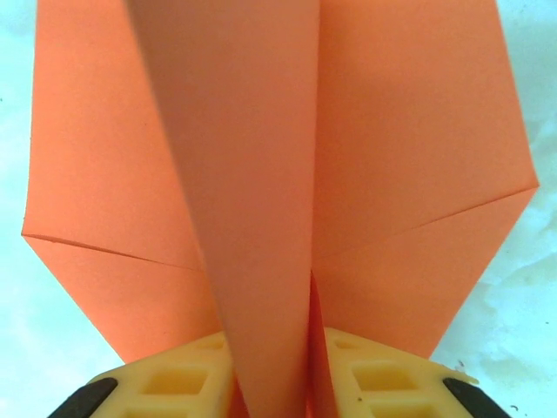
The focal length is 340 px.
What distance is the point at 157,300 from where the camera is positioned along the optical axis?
0.09 metres

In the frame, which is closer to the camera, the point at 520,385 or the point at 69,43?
the point at 69,43

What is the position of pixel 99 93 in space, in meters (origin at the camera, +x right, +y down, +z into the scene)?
(-0.040, -0.027, 0.077)

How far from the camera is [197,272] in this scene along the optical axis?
0.278 feet

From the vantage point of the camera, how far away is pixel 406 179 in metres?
0.08

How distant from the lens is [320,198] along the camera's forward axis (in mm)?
81

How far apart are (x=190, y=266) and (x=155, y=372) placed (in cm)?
2.5

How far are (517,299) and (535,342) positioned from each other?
1.4 cm

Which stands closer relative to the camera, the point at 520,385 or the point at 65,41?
the point at 65,41

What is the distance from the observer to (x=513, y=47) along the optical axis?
7.7 cm

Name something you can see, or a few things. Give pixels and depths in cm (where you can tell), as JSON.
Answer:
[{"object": "thin bright orange paper", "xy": [261, 131]}, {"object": "pale marble-patterned table", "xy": [17, 366], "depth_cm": 9.6}]

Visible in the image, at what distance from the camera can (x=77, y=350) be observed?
0.311ft

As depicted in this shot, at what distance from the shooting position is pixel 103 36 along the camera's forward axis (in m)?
0.07

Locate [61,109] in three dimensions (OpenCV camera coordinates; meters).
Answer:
(-0.050, -0.024, 0.078)

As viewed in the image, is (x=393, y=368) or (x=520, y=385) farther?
(x=520, y=385)

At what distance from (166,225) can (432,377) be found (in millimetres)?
65

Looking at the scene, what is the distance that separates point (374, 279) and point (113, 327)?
6.9cm

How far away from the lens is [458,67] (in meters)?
0.07
